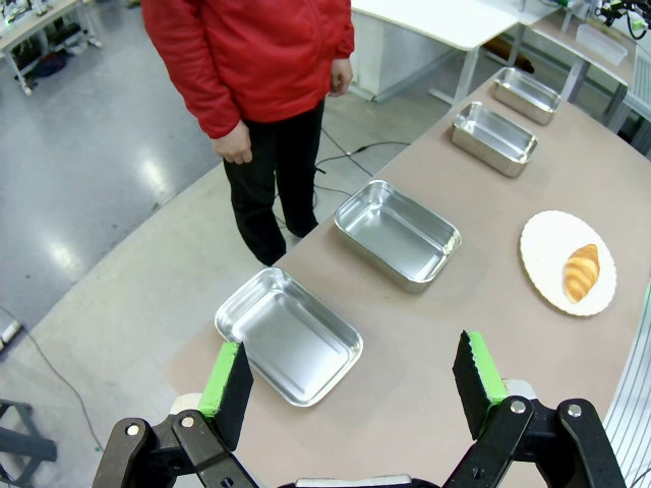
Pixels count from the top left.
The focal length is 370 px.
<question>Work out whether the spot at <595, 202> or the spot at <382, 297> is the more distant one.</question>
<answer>the spot at <595, 202></answer>
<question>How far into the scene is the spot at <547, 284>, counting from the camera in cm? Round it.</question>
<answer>56 cm</answer>
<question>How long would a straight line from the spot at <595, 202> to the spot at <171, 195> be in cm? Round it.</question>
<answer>185 cm</answer>
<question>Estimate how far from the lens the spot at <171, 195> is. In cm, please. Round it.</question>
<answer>183 cm</answer>
